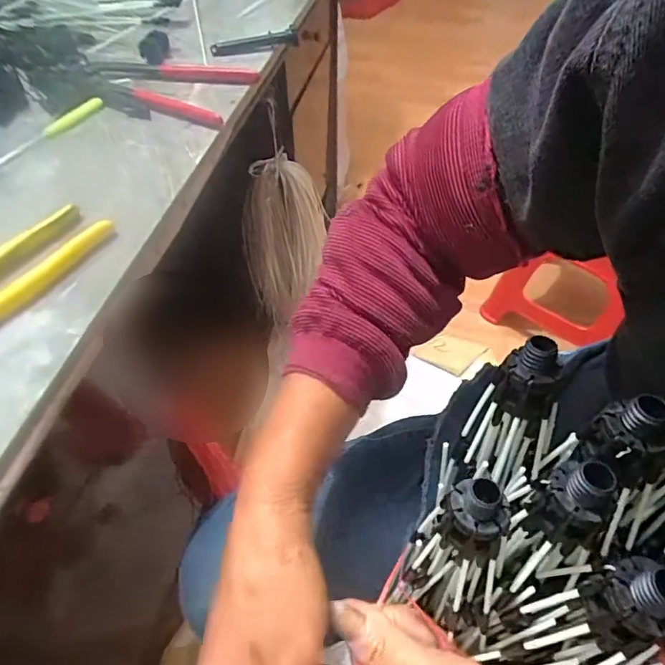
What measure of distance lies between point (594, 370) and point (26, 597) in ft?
3.30

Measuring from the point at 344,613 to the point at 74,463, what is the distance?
95.8cm

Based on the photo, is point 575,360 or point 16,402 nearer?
point 16,402

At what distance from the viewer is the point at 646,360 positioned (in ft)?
0.71

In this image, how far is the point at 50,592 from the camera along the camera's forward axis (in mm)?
865

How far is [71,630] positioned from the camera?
2.831 ft

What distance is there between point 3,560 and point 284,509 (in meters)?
0.89

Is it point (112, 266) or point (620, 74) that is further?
point (112, 266)

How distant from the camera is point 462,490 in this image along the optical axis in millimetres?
202

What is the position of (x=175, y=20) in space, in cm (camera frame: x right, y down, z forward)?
(-20.1, -40.1, 59.9)

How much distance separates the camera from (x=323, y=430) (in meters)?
0.26

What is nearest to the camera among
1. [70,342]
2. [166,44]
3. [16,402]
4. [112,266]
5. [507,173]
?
[507,173]

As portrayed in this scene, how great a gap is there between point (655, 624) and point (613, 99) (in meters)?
0.17

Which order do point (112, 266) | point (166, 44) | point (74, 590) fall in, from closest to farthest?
point (112, 266) < point (166, 44) < point (74, 590)

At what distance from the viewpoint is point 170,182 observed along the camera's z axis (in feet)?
1.27

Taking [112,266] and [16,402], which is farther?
[112,266]

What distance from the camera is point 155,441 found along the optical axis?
1.05 metres

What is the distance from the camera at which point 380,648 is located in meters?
0.24

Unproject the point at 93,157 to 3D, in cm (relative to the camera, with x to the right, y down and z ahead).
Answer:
(-21.2, -15.5, 41.3)

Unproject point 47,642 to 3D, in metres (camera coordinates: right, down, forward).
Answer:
(-0.515, 0.560, 0.842)

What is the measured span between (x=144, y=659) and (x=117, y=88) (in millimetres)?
975

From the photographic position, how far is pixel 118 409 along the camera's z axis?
1087 mm

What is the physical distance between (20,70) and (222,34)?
0.825 feet
